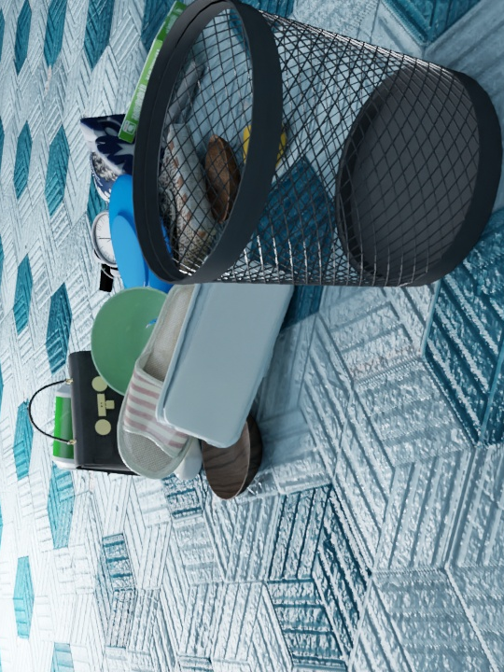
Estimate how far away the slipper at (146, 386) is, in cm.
107.3
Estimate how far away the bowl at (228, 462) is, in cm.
99.3
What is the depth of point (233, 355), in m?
0.93
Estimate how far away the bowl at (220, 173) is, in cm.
105.7
